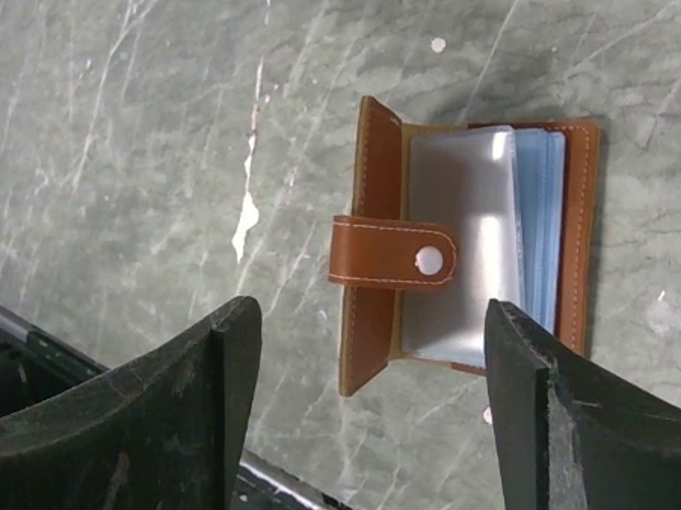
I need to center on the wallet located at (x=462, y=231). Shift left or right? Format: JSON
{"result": "right"}
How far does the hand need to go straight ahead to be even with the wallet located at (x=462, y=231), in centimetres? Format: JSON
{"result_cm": 8.3}
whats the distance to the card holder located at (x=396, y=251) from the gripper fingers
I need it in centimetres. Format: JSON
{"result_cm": 7.5}
